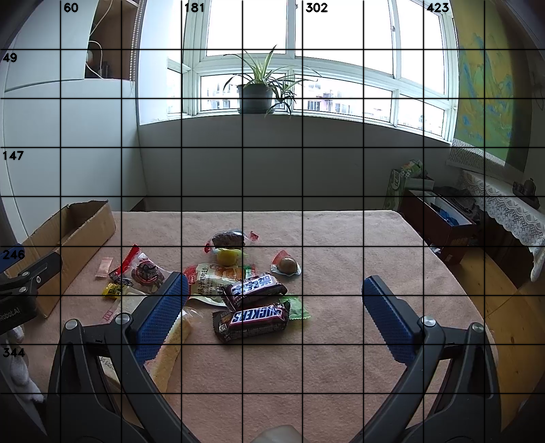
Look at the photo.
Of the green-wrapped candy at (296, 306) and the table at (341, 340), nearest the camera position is the table.
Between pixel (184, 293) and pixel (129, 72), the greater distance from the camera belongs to pixel (129, 72).
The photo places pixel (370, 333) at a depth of 180 mm.
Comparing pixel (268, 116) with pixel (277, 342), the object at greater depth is pixel (268, 116).
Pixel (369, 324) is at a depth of 191 mm.
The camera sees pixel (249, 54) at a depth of 1158 mm.
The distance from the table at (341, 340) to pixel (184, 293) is 164 mm.
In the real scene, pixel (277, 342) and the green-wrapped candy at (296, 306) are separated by 50 mm, point to point.
